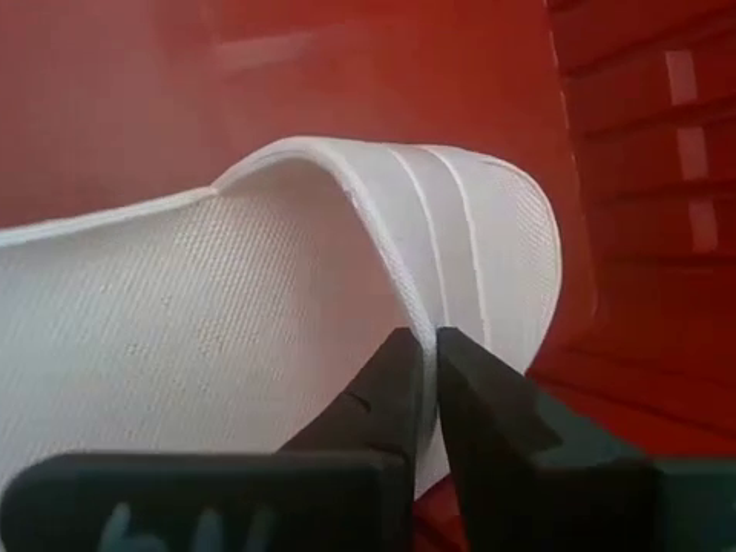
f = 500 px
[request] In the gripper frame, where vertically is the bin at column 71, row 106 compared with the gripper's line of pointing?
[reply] up 0.051m
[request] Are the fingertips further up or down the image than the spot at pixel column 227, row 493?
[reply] up
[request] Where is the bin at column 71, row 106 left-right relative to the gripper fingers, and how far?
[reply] left 0.109m
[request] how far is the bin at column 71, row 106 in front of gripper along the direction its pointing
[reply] 0.074m
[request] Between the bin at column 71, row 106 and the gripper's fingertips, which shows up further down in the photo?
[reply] the gripper's fingertips
